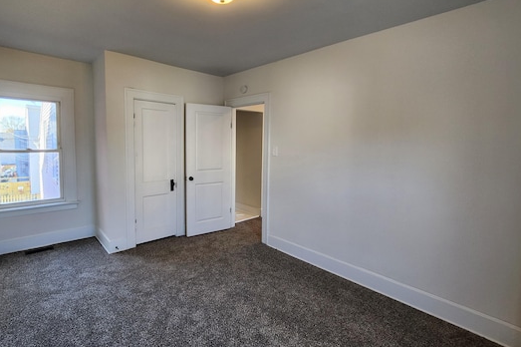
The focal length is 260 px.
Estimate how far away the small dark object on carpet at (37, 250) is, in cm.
342.2
